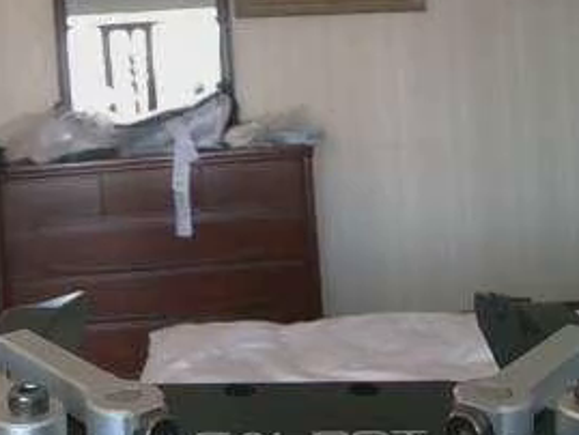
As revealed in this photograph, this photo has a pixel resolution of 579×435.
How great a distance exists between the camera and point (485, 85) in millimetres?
3688

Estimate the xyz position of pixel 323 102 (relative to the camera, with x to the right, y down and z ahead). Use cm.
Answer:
(14.5, -49.2, 359.5)

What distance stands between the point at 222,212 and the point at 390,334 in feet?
5.217

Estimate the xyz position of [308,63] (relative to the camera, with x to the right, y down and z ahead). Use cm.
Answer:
(8.1, -65.4, 356.5)

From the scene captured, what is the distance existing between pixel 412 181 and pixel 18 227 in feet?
5.425

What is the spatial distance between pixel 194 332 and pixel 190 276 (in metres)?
1.509

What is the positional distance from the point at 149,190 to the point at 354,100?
3.436 feet

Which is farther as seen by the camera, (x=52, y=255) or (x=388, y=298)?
(x=388, y=298)

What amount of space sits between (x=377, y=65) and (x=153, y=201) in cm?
118.9

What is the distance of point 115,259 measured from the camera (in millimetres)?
3047

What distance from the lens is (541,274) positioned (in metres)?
3.823

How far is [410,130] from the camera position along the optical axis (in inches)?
144.25

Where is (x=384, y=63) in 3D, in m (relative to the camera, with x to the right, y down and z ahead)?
(0.404, -0.661, 3.613)

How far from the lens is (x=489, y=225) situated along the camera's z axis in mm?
3764

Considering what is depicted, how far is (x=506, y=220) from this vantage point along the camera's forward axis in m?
3.772

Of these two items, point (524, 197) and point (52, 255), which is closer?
point (52, 255)

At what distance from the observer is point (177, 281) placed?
121.39 inches

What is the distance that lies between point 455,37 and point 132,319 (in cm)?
180.4

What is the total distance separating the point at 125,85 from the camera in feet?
11.162

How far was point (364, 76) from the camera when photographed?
3.607 m
